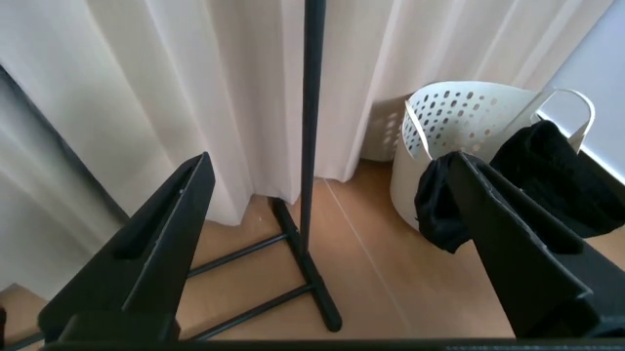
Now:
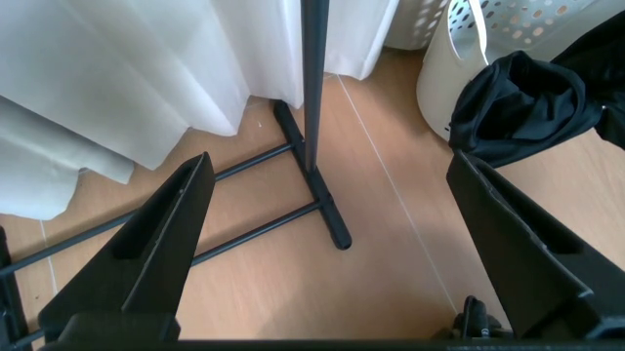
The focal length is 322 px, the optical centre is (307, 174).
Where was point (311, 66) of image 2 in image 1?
[306, 147]
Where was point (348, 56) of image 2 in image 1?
[332, 163]
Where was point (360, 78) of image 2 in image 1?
[344, 180]
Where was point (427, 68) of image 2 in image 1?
[395, 172]
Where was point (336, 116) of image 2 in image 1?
[324, 212]
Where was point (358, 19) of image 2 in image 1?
[339, 135]
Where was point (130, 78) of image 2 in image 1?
[167, 169]
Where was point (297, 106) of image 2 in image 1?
[292, 202]
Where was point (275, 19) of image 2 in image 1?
[280, 129]
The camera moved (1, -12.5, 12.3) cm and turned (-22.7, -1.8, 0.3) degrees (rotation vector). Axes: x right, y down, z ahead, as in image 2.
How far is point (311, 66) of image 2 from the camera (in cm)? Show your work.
In image 1: (306, 147)
Lens distortion: small
Corrected for the turn = (306, 147) rotated by (22.7, 1.8, -0.3) degrees = (316, 6)
Disparity in y = 6 - 66 = -60 px
Pixels from centre = 6 - 174 = -168 px
Depth = (focal length * move down - pixels from centre * move ahead) / disparity = (322 * (-12.5) - (-168) * 12.3) / (-60) = (-4025 - (-2066.4)) / (-60) = -1958.6 / (-60) = 32.6 cm
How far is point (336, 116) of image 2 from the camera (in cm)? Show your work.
In image 1: (324, 212)
Lens distortion: small
Corrected for the turn = (324, 212) rotated by (22.7, 1.8, -0.3) degrees = (335, 82)
Disparity in y = 82 - 116 = -34 px
Pixels from centre = 82 - 174 = -92 px
Depth = (focal length * move down - pixels from centre * move ahead) / disparity = (322 * (-12.5) - (-92) * 12.3) / (-34) = (-4025 - (-1131.6)) / (-34) = -2893.4 / (-34) = 85.1 cm
